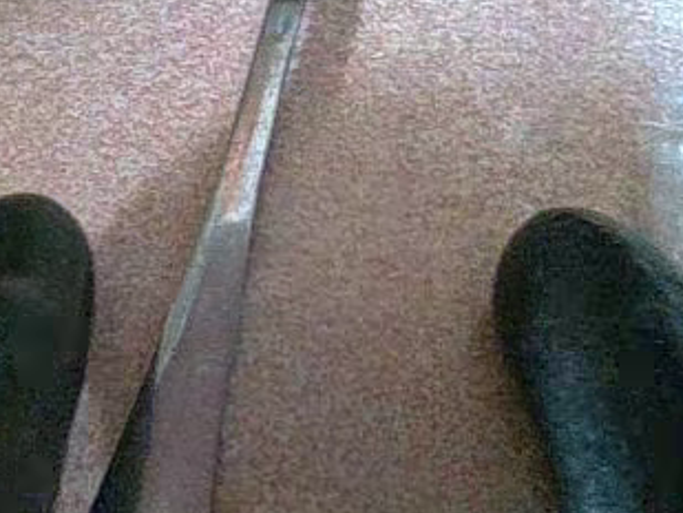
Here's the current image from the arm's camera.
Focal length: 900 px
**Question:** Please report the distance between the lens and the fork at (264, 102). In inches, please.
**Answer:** 4.9

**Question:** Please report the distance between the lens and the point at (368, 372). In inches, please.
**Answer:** 4.1

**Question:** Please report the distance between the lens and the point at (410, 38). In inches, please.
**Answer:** 5.3

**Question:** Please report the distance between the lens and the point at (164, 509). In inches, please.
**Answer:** 3.6

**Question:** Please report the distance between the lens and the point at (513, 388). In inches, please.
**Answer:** 4.1

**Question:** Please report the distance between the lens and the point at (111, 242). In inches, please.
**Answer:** 4.4

